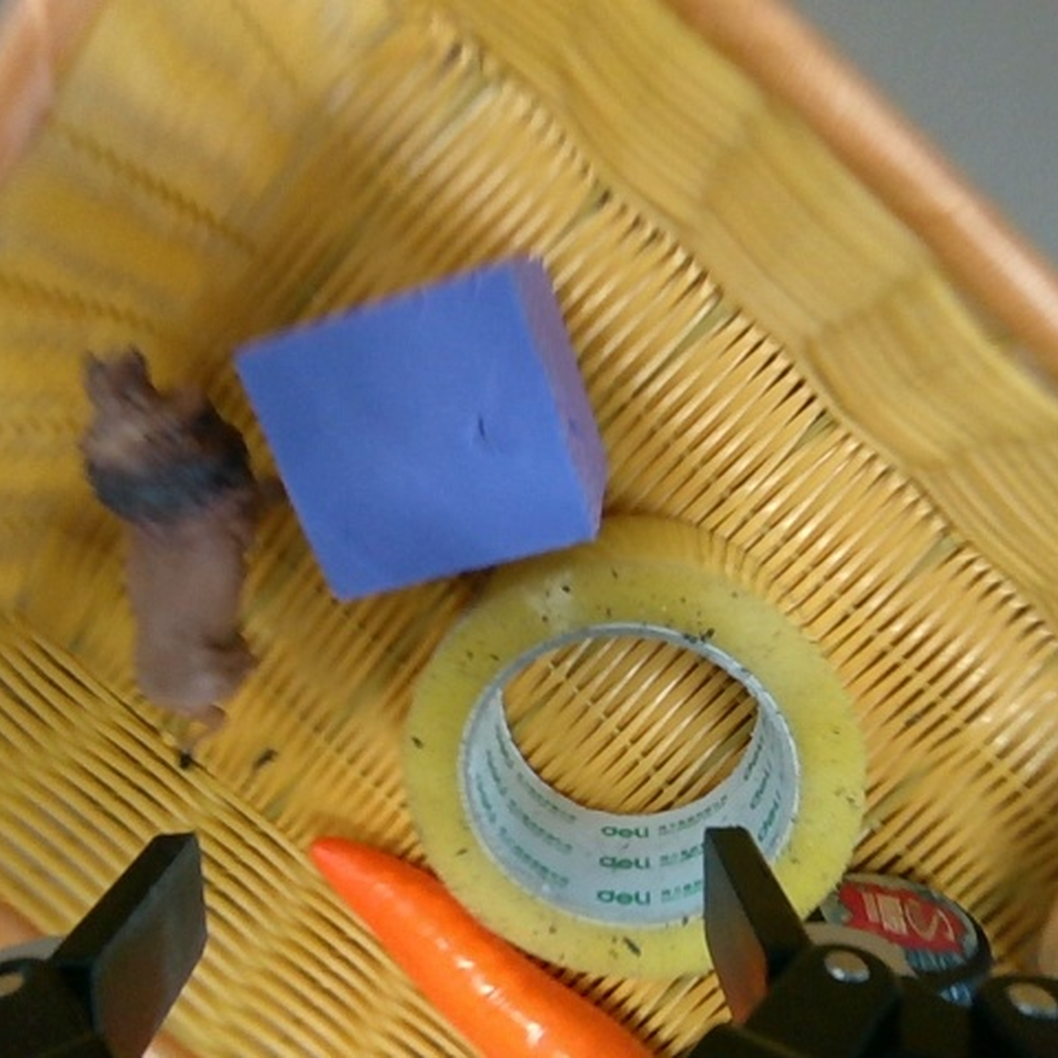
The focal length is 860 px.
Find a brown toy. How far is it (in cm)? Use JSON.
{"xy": [173, 530], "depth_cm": 20.0}
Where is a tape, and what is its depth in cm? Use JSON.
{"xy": [821, 759], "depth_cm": 19.1}
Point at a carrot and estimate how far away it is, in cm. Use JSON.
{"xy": [466, 957], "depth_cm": 25.7}
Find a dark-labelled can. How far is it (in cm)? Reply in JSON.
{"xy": [904, 918], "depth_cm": 23.0}
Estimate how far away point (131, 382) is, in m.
0.188
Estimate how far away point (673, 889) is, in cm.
22.8
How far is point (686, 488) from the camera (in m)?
0.226
